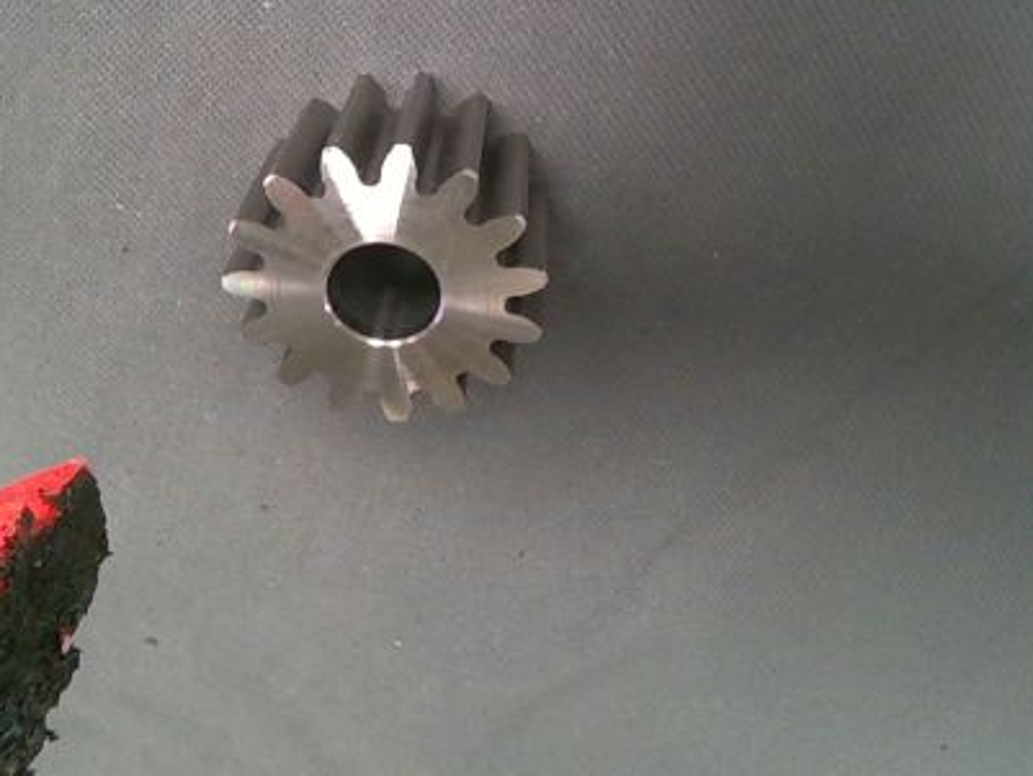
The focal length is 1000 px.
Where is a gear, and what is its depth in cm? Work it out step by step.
Location: (398, 279)
Endpoints: (383, 96), (383, 413)
Size in pixels = 413 - 96 = 317 px
True size ≈ 4.4 cm
Distance = focal length × true size / size in pixels = 1000 × 4.4 / 317 = 13.9 cm
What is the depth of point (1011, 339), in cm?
15.7
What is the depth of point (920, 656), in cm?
19.4
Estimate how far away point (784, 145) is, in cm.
14.3
